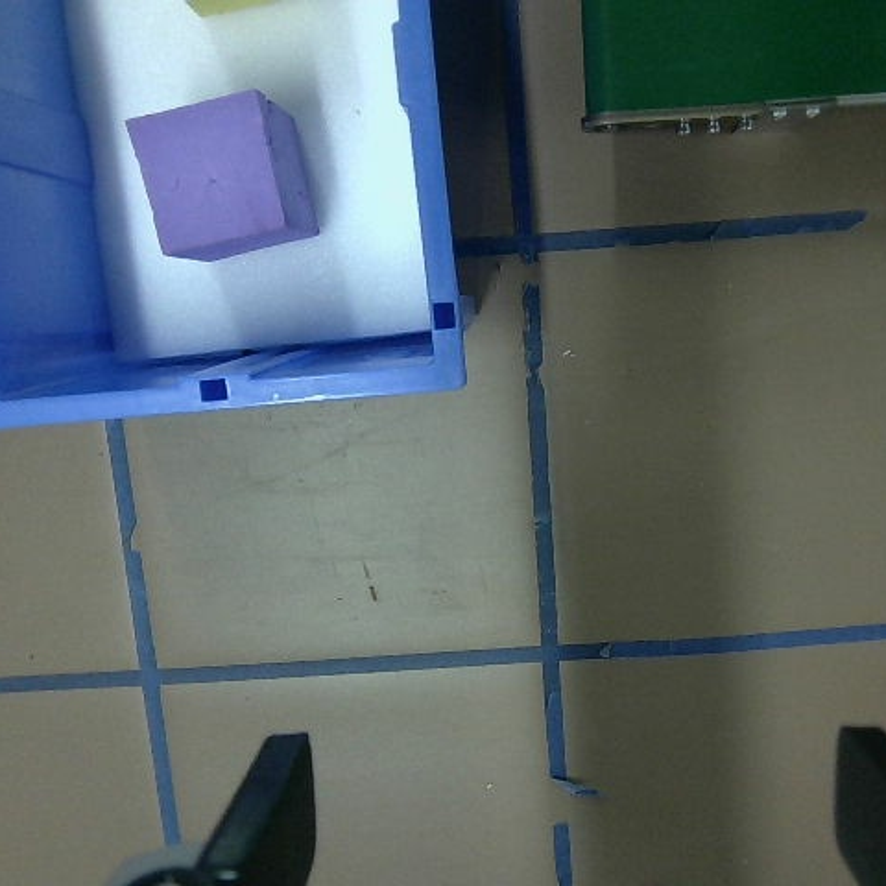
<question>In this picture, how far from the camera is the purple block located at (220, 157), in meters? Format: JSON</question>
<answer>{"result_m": 0.372}</answer>
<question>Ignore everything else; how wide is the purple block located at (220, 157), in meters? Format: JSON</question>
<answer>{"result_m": 0.072}</answer>
